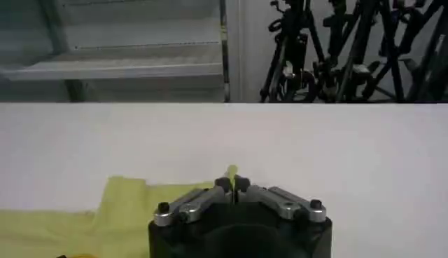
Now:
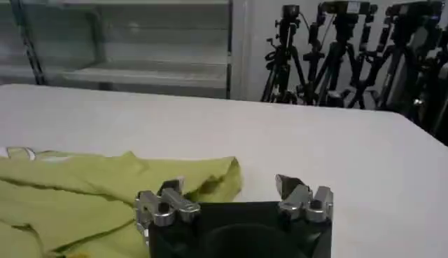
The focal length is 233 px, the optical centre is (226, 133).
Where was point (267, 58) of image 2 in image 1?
[270, 29]
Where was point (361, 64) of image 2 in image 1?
[396, 25]
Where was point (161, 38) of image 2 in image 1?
[133, 15]
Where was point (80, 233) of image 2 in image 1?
out of view
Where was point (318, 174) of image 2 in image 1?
out of view
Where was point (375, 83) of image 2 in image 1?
[411, 49]
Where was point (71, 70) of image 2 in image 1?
[21, 67]
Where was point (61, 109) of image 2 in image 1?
out of view
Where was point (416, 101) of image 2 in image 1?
out of view
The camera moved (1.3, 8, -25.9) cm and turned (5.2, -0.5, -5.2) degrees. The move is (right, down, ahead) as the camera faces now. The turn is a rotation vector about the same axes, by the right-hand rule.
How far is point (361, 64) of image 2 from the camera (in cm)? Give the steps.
Same point in image 1: (396, 25)
Lens distortion: small
Corrected for the turn = (396, 25) rotated by (-5.2, 0.5, 5.2) degrees = (401, 64)
Parallax in x = 401 - 361 = 40 px
Pixels from centre = 401 - 226 = 175 px
Depth = (focal length · move right - pixels from centre · move ahead) / parallax = (233 · 1.3 - 175 · (-25.9)) / 40 = (302.9 - (-4532.5)) / 40 = 4835.4 / 40 = 120.9 cm
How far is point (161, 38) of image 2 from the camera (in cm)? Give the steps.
Same point in image 1: (133, 15)
Lens distortion: small
Corrected for the turn = (133, 15) rotated by (-5.2, 0.5, 5.2) degrees = (149, 33)
Parallax in x = 149 - 161 = -12 px
Pixels from centre = 149 - 226 = -77 px
Depth = (focal length · move right - pixels from centre · move ahead) / parallax = (233 · 1.3 - (-77) · (-25.9)) / (-12) = (302.9 - 1994.3) / (-12) = -1691.4 / (-12) = 141.0 cm
